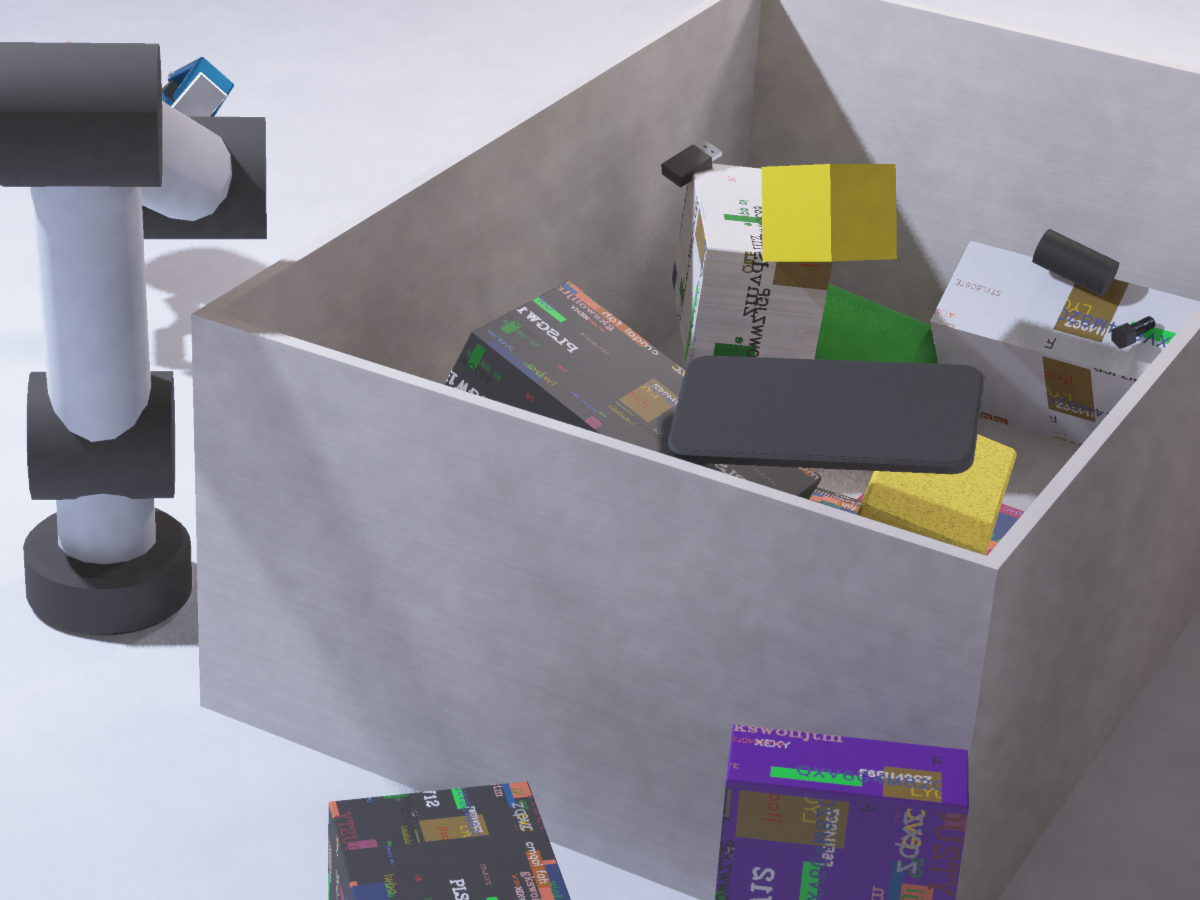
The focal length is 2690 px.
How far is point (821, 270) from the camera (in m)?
1.494
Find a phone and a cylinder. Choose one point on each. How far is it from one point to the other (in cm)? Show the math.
Phone: at (828, 414), depth: about 129.8 cm
Cylinder: at (1075, 262), depth: about 156.8 cm
Gap across the image: about 19.0 cm
Depth gap = 156.8 - 129.8 = 27.0 cm
Distance = sqrt(gap across the image^2 + depth gap^2) = sqrt(19.0^2 + 27.0^2) = 33.0 cm
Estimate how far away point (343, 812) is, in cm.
117.7
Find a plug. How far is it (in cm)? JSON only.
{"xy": [689, 163], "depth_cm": 157.8}
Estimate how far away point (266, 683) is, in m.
1.324
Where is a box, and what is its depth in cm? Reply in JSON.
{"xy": [737, 276], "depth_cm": 149.3}
